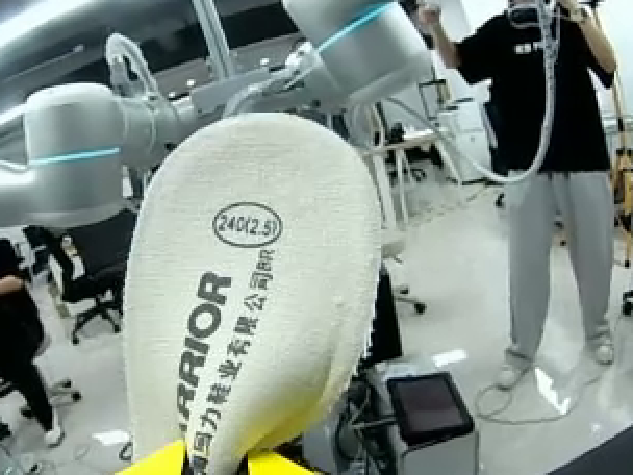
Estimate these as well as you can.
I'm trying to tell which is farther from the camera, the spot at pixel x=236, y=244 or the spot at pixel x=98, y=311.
spot at pixel x=98, y=311
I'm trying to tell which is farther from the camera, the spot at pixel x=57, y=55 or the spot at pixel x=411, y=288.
spot at pixel x=57, y=55
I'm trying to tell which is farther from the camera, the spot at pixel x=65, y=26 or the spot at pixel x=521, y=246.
spot at pixel x=65, y=26
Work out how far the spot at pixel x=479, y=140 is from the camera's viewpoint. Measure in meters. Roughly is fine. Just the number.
4.5
